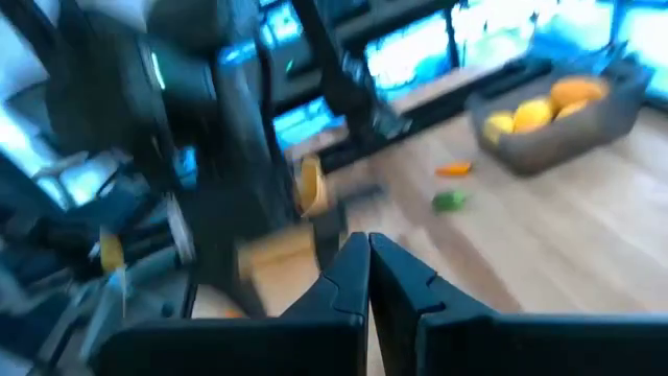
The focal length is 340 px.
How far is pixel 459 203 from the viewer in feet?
1.523

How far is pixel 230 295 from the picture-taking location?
23.2cm

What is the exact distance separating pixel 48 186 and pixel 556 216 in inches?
97.66

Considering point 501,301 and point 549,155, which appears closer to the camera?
point 501,301

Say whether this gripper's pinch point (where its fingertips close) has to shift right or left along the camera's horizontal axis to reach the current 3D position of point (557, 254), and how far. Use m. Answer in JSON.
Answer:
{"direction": "right", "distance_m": 0.228}

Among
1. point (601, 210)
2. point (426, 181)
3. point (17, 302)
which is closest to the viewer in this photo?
point (601, 210)

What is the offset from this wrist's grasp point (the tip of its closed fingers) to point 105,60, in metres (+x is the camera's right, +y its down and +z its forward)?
(-0.125, -0.082, 0.054)

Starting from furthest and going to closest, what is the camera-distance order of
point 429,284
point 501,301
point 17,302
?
point 17,302, point 501,301, point 429,284

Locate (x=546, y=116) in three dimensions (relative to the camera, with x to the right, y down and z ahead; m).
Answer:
(0.297, -0.106, 0.488)

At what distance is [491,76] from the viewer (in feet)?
2.238

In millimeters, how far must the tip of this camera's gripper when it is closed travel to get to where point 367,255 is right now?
23

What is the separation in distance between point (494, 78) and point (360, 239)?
0.683 m

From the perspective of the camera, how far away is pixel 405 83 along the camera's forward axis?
280.6cm

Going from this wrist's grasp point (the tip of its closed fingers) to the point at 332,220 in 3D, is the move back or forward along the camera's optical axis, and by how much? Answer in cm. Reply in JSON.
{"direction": "forward", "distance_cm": 12.9}

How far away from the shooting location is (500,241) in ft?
1.336

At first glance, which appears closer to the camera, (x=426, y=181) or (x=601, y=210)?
(x=601, y=210)

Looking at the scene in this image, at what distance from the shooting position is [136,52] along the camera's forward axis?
0.167 meters

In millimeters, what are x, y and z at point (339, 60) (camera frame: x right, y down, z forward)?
(-2, -206, 538)

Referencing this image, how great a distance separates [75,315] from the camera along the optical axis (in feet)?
6.253

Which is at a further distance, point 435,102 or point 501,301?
point 435,102

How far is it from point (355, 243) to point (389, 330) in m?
0.025

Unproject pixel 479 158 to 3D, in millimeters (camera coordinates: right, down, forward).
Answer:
(219, -50, 535)

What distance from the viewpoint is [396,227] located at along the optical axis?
488 mm

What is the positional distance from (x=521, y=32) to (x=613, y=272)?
301.1 cm

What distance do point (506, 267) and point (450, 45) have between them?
2.699 m

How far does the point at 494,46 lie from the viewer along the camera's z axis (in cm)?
271.9

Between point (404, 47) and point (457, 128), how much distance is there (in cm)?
245.4
